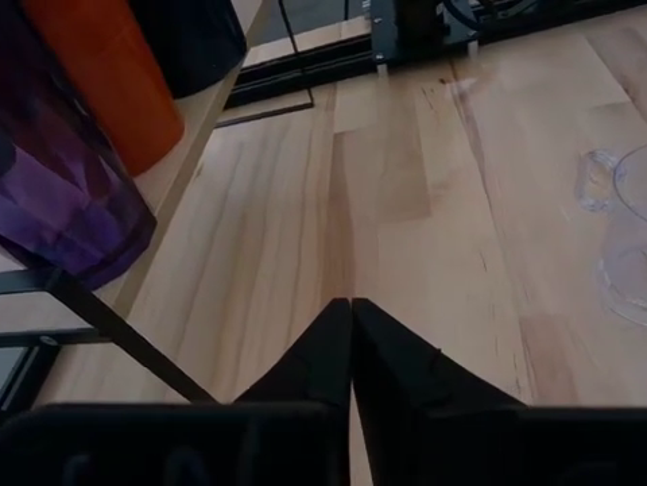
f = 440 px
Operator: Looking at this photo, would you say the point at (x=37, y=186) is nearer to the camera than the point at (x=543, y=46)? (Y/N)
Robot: Y
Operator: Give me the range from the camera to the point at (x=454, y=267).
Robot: 330 mm
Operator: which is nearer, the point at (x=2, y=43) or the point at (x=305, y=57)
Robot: the point at (x=2, y=43)
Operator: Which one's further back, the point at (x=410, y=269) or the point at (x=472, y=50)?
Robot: the point at (x=472, y=50)
